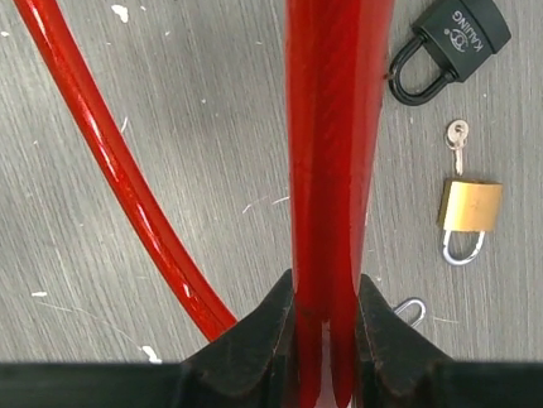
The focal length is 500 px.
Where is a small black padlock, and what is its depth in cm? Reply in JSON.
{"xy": [462, 29], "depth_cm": 33.1}
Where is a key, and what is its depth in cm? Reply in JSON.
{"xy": [457, 130], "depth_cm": 38.1}
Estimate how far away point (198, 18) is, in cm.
30.3
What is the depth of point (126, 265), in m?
0.333
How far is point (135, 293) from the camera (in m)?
0.340
